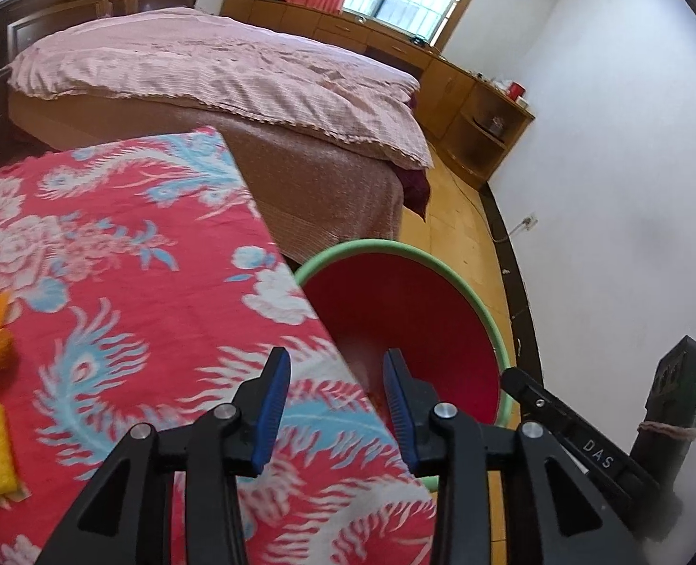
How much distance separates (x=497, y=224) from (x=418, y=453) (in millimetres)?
1983

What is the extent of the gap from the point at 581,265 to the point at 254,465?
1348mm

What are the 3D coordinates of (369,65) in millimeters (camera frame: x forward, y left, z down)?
(1386, -134, -1267)

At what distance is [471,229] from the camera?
168.7 cm

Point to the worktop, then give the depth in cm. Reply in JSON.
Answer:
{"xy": [120, 270], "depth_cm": 15.8}

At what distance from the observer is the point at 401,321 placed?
375 millimetres

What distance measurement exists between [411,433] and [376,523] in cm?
10.5

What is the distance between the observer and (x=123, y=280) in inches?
6.13

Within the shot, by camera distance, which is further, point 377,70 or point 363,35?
point 363,35

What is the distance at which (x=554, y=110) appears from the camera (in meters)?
1.372

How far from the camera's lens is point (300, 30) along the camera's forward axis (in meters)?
2.049

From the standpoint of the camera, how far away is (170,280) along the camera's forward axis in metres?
0.171

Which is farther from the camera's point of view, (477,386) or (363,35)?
(363,35)

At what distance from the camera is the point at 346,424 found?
159 mm

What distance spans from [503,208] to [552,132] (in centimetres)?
65.2

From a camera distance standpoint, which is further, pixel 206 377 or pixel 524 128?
pixel 524 128

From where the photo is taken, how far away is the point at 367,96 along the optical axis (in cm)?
69.2

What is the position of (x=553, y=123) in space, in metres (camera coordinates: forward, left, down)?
(1.361, -1.346, -1.024)
